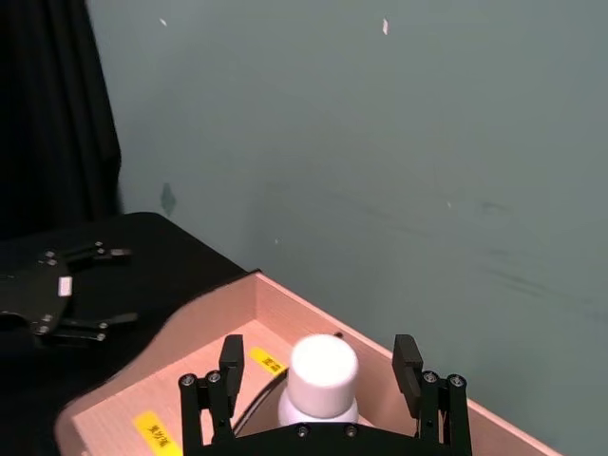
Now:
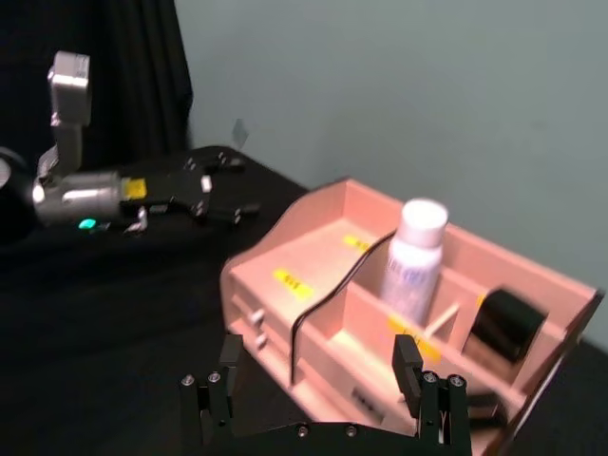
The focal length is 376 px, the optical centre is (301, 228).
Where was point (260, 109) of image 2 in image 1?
[187, 174]
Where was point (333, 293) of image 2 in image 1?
out of view
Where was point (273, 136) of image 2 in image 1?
[200, 204]
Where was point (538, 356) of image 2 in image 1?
out of view
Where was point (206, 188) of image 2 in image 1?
[64, 293]
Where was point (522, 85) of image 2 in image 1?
[463, 159]
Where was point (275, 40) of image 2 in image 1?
[197, 100]
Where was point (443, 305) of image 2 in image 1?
out of view
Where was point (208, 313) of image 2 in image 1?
out of view
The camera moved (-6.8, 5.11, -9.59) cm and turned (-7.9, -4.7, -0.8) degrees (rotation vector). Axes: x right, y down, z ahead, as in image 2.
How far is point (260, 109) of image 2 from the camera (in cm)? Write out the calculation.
Same point in image 1: (187, 174)
Lens distortion: small
Corrected for the turn = (187, 174) rotated by (7.9, 4.7, 0.8) degrees = (218, 120)
Shift in x = 218 − 260 = -42 px
Pixels from centre = 218 − 301 = -83 px
Depth = (focal length × move right − pixels from centre × move ahead) ÷ shift = (376 × (-6.8) − (-83) × (-9.59)) ÷ (-42) = (-2556.8 − 795.97) ÷ (-42) = -3352.77 ÷ (-42) = 79.8 cm
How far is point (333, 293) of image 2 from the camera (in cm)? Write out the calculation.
Same point in image 1: out of view, so can't triangulate
Depth by eye ≈ 33.7 cm
